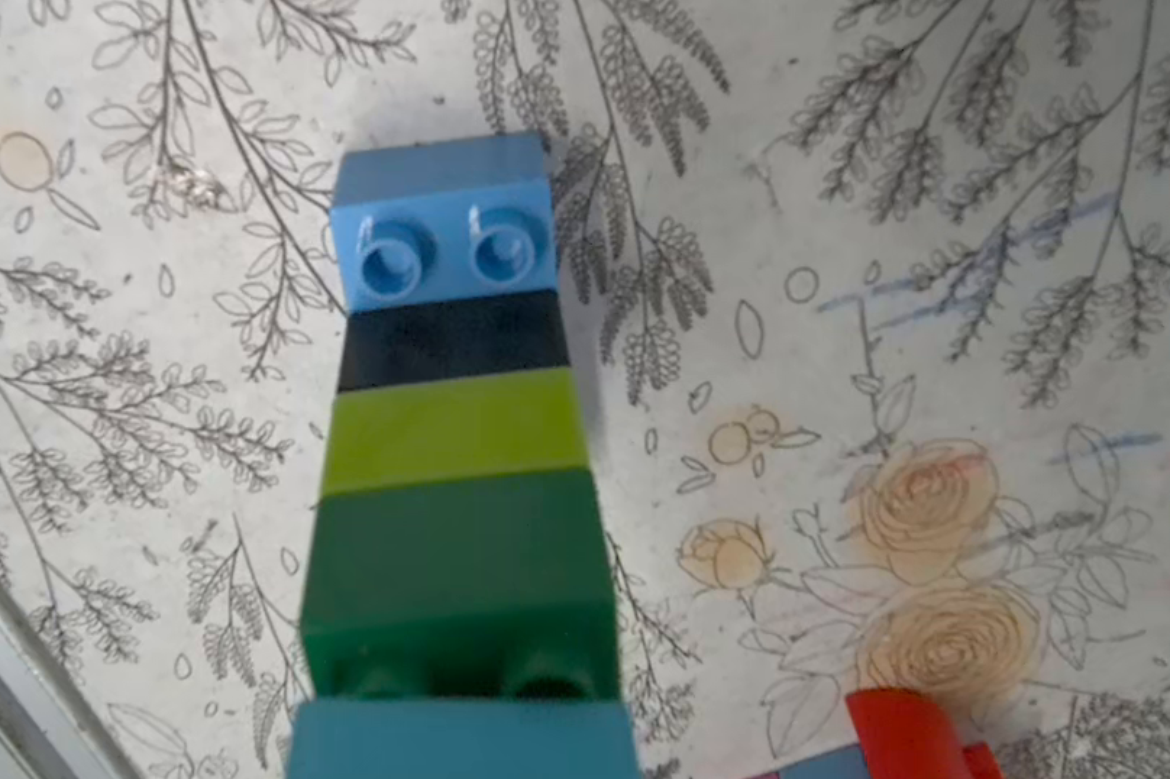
i wonder if the light blue brick at (439, 216) is wider than 0.74 inches
Answer:
yes
Who's farther from the camera here, the light blue brick at (439, 216) or the green brick at (459, 578)?
Answer:
light blue brick
